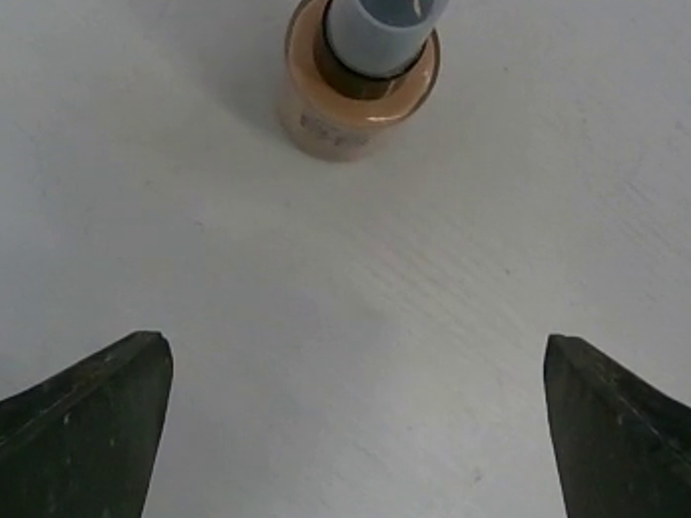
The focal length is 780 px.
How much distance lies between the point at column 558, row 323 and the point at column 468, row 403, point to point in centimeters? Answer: Just about 3.7 cm.
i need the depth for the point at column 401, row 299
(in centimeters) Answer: Looks like 23.2 cm.
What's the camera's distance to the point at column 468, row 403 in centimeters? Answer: Maybe 23.4 cm.
